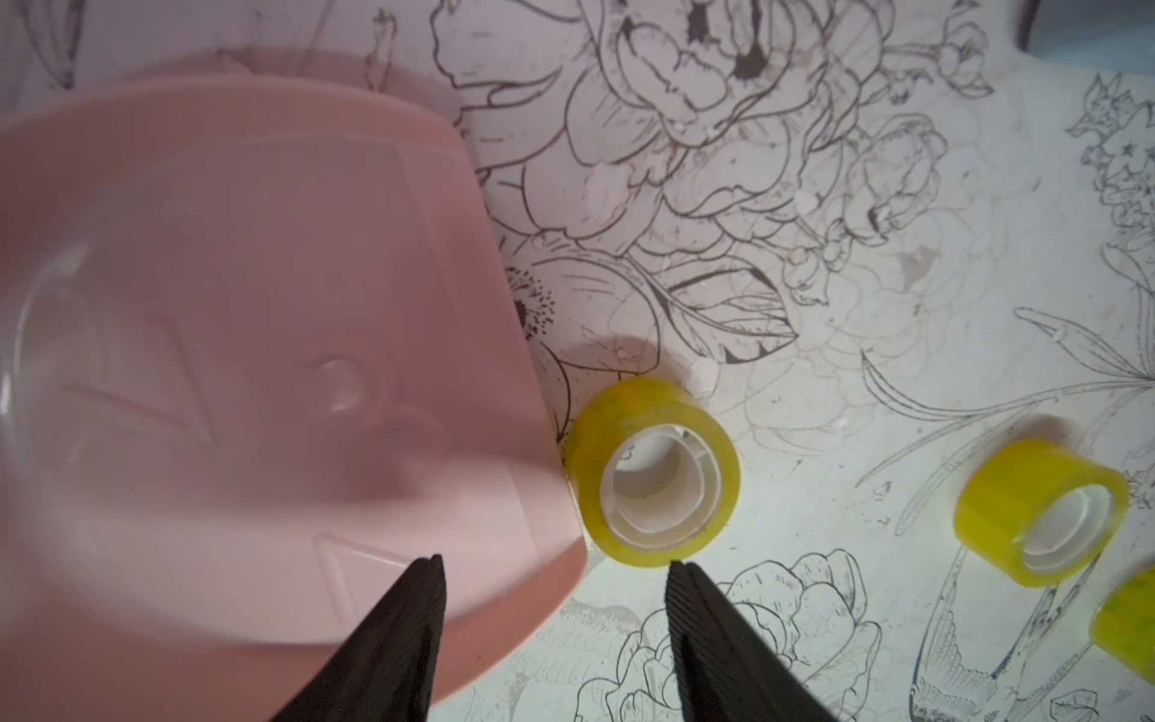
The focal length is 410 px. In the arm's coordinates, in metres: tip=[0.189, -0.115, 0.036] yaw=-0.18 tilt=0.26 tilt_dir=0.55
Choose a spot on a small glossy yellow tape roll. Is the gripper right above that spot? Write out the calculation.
Small glossy yellow tape roll: pixel (1032, 539)
Going straight down, the gripper lands at: (541, 505)
Error right in the image ~ 0.165 m
Error up in the image ~ -0.021 m
Image right, in the arm's axes = (cos(yaw), sin(yaw)) = (cos(-0.18), sin(-0.18)) = (0.984, -0.179)
Image up, in the arm's axes = (-sin(yaw), cos(yaw)) = (0.179, 0.984)
Move = error right * image right + error up * image up = 0.165 * (0.984, -0.179) + (-0.021) * (0.179, 0.984) = (0.159, -0.050) m
New position = tip + move = (0.189, -0.115) + (0.159, -0.050) = (0.348, -0.165) m
Distance to move = sqrt(0.159**2 + (-0.050)**2) = 0.167 m
Lined up (within 0.02 m)? 0.167 >= 0.02, so no
